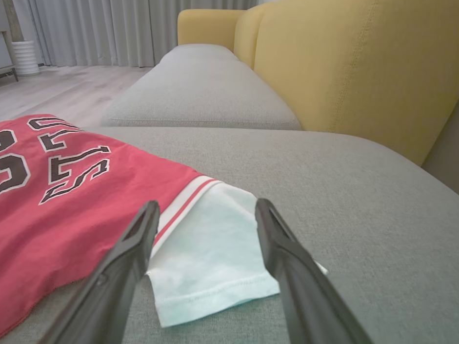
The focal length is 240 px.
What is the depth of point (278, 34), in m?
0.990
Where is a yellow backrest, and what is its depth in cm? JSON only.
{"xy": [359, 61], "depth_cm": 50.2}
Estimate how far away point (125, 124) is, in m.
0.612
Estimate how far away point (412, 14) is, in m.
0.441
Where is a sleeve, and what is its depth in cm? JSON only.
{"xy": [208, 256], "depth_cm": 19.0}
